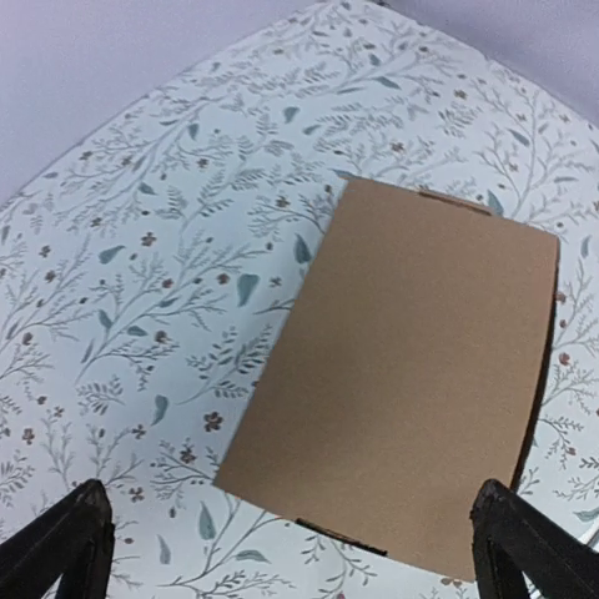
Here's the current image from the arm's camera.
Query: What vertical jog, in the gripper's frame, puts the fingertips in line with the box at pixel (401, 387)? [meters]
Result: down 0.078
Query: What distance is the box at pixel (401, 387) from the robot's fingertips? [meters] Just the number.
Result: 0.183
